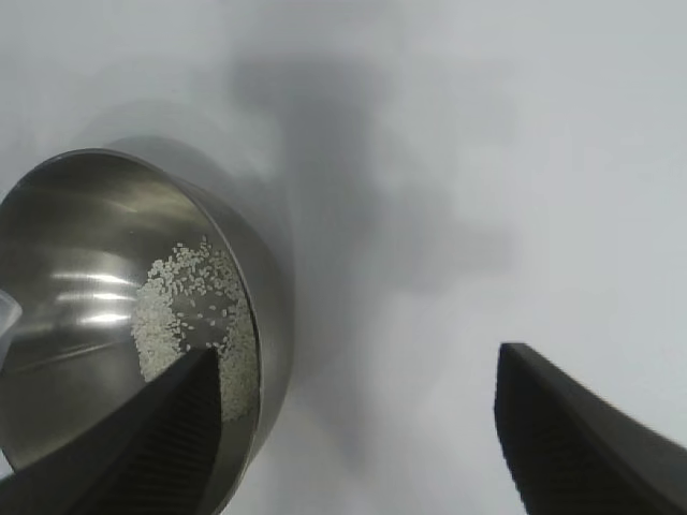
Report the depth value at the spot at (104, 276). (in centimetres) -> 31.3 cm
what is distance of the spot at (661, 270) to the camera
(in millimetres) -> 228 mm
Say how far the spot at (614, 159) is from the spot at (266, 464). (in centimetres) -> 22.4 cm
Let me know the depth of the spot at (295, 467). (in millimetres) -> 285 mm
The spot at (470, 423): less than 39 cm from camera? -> yes
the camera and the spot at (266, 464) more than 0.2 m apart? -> yes
